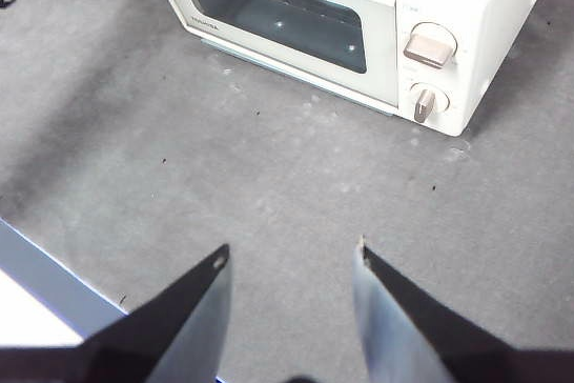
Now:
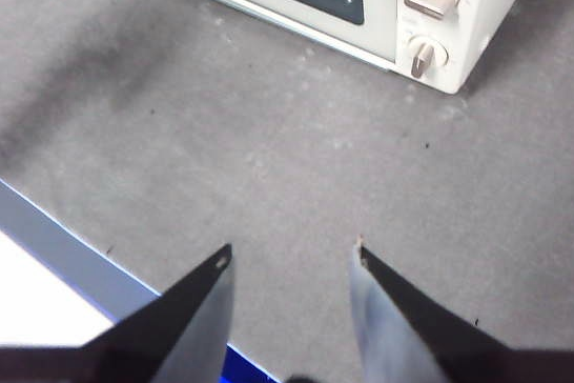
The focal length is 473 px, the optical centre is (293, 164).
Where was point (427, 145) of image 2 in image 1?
[434, 187]
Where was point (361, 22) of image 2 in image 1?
[363, 71]
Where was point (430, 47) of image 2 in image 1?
[431, 94]
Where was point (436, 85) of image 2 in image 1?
[439, 129]
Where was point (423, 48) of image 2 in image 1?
[424, 95]
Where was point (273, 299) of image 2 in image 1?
[285, 347]
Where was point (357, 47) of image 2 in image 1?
[361, 94]
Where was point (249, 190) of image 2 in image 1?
[259, 236]
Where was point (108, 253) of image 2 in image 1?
[122, 302]
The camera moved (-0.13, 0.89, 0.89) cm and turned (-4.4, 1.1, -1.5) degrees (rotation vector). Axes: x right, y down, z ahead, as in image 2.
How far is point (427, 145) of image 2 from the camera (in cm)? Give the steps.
In image 1: (434, 187)
Lens distortion: small
Without the rotation = (434, 187) rotated by (4.4, -1.1, 1.5) degrees = (424, 154)
Parallax in y = 154 - 145 = 9 px, too small to triangulate
Depth by eye ≈ 46.6 cm
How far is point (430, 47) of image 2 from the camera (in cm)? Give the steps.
In image 1: (431, 94)
Lens distortion: small
Without the rotation = (431, 94) rotated by (4.4, -1.1, 1.5) degrees = (425, 60)
Parallax in y = 60 - 47 = 13 px
Pixels from centre = 60 - 164 = -104 px
Depth = (focal length * move down - pixels from centre * move ahead) / parallax = (473 * 0.89 - (-104) * 0.89) / 13 = (420.97 - (-92.56)) / 13 = 513.53 / 13 = 39.5 cm
